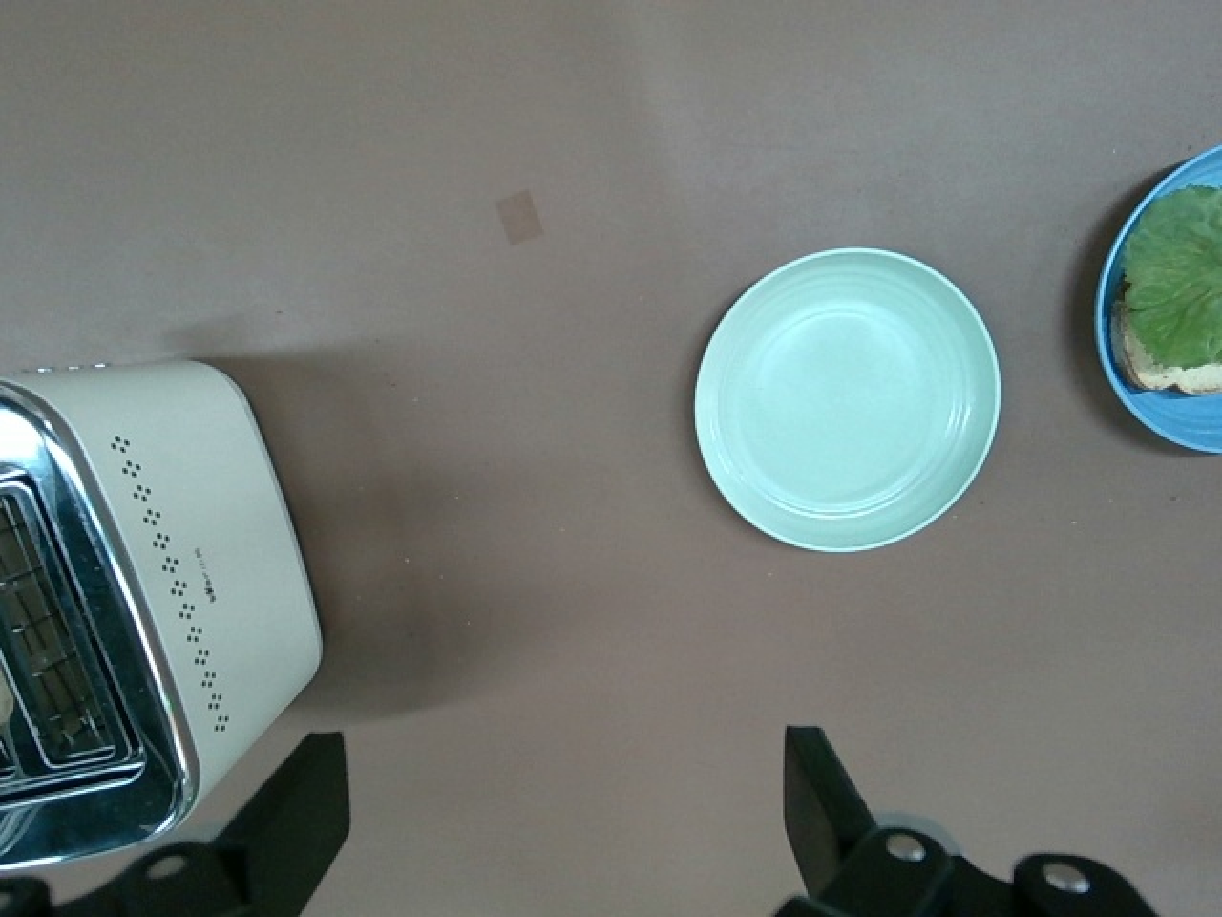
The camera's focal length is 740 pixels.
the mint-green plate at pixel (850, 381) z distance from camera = 49.6 centimeters
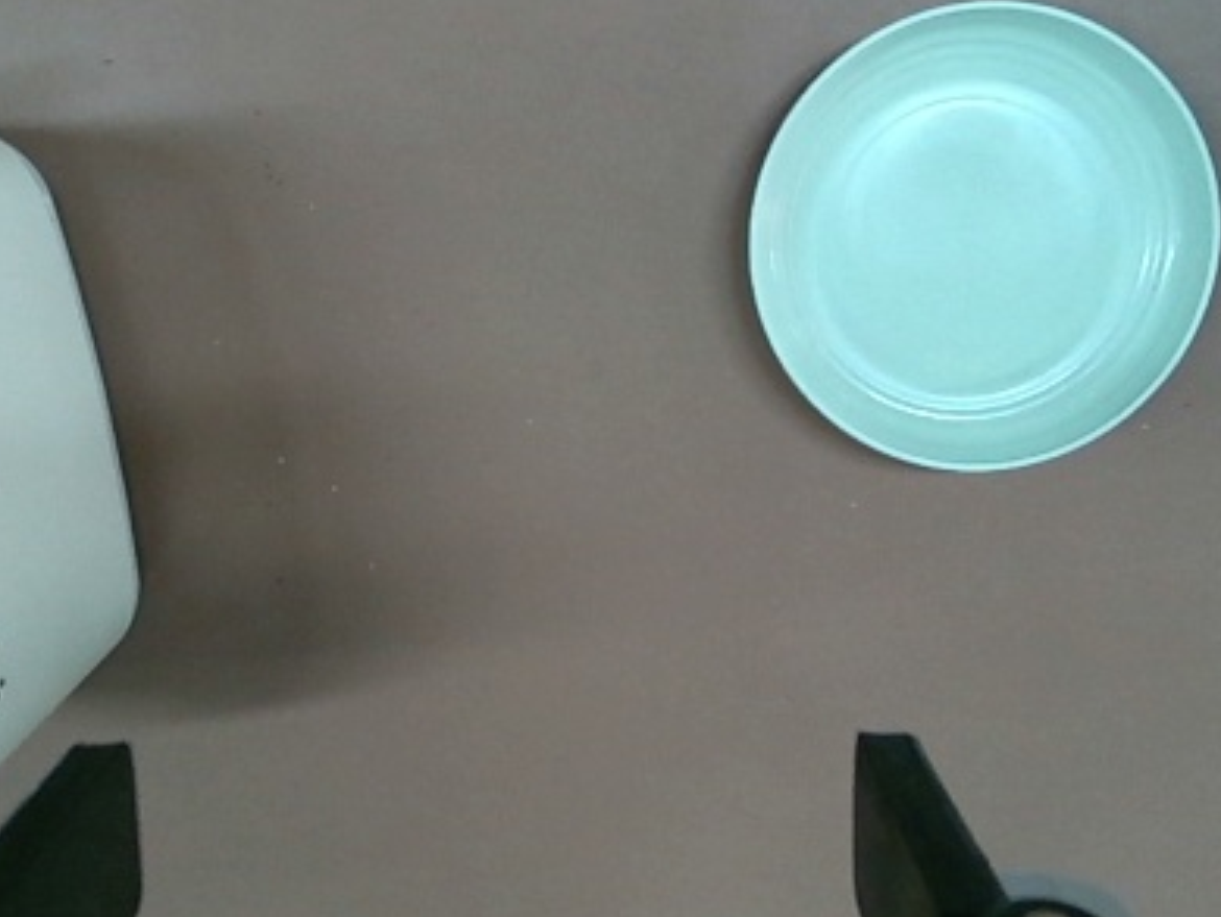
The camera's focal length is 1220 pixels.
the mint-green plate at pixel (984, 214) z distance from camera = 52.7 centimeters
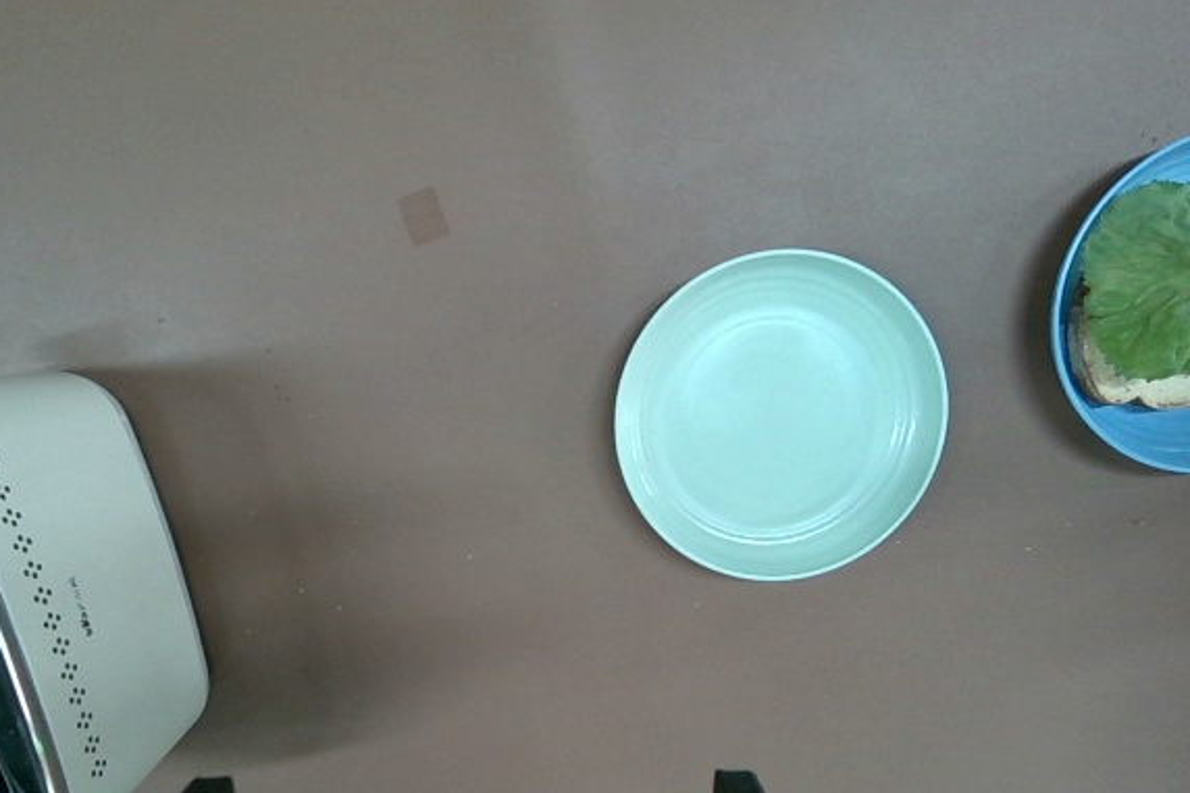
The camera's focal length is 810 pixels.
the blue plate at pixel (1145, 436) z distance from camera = 49.1 centimeters
